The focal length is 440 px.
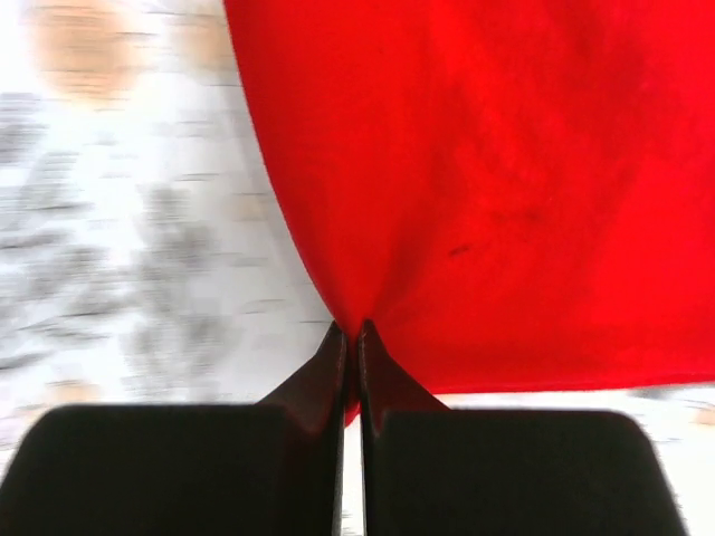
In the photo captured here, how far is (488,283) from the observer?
0.483 ft

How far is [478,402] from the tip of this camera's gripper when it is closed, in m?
0.057

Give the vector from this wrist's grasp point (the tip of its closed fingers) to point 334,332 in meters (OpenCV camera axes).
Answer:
(-0.006, -0.002, -0.019)

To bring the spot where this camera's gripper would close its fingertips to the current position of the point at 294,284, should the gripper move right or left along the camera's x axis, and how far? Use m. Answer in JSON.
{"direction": "left", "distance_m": 0.020}

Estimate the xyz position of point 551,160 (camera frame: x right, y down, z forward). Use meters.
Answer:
(0.061, -0.035, 0.137)

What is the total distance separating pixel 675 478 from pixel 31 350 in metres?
0.257

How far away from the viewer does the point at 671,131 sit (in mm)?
136

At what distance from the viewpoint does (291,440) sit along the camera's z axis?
0.039m

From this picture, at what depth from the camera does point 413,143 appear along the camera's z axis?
0.439 ft

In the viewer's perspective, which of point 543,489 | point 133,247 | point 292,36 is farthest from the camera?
point 133,247

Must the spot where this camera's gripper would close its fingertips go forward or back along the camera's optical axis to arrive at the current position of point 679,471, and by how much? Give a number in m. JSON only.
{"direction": "forward", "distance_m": 0.030}

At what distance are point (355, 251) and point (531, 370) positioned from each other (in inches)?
3.08

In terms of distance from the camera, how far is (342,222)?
14.0 cm

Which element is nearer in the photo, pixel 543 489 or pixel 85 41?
pixel 543 489

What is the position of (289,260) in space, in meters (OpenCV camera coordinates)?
(-0.023, -0.004, 0.147)

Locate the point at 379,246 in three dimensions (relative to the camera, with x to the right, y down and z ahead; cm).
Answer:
(0.7, -0.9, 14.2)

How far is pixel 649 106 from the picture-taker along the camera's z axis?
133 mm

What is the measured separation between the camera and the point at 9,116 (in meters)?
0.131

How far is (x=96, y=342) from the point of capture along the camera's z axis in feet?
0.511

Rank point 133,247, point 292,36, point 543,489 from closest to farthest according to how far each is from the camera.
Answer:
1. point 543,489
2. point 292,36
3. point 133,247

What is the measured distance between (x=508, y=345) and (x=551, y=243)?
38mm

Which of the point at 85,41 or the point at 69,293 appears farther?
the point at 69,293

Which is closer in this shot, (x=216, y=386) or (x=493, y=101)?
(x=493, y=101)

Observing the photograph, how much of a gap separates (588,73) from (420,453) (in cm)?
13.8

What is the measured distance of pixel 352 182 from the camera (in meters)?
0.137

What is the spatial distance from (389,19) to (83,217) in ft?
0.371

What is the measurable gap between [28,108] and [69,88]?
1.5 centimetres
